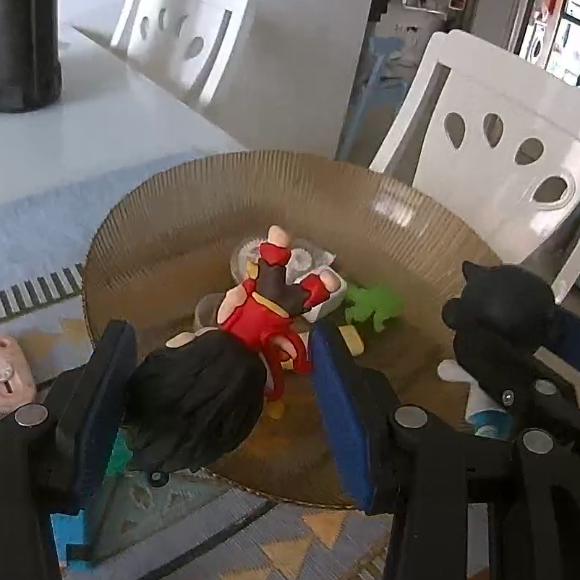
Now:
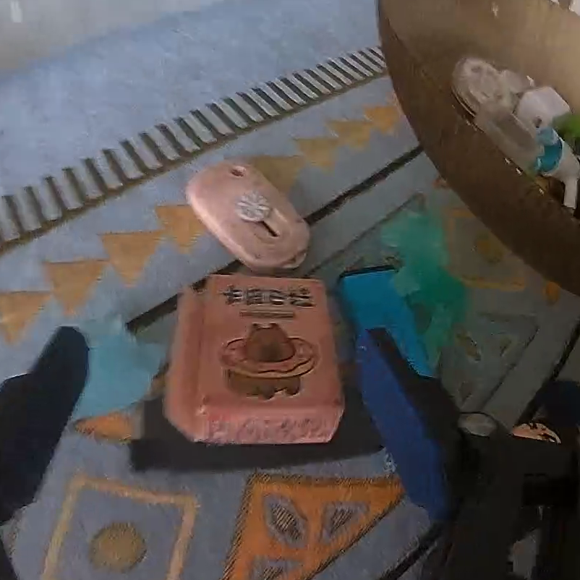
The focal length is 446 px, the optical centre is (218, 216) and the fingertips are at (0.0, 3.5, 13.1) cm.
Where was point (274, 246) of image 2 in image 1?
[7, 400]
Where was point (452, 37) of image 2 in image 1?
[242, 218]
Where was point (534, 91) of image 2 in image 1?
[311, 270]
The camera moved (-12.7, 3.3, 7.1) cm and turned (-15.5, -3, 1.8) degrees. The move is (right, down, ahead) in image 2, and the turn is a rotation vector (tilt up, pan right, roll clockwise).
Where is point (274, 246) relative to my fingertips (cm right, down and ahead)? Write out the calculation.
Match in image 1: (7, 400)
Lens distortion: too large to triangulate
Depth by eye: about 17.3 cm
Right of the camera = (x - centre x) * depth / focal length = (274 - 218) * 17.3 / 446 = 2.2 cm
Down from the camera = (y - centre y) * depth / focal length = (246 - 216) * 17.3 / 446 = 1.2 cm
Offset = (right, down, depth) - fingertips = (2.2, 1.2, 17.3) - (0.0, 3.5, 13.1) = (2.2, -2.3, 4.2) cm
Between the fingers? no
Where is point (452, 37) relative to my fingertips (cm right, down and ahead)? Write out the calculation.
Match in image 1: (242, 218)
Lens distortion: too large to triangulate
Depth by eye: about 25.6 cm
Right of the camera: about 15.9 cm
Down from the camera: about -12.1 cm
Offset = (right, down, depth) - fingertips = (15.9, -12.1, 25.6) - (0.0, 3.5, 13.1) = (15.9, -15.6, 12.5) cm
Between the fingers? no
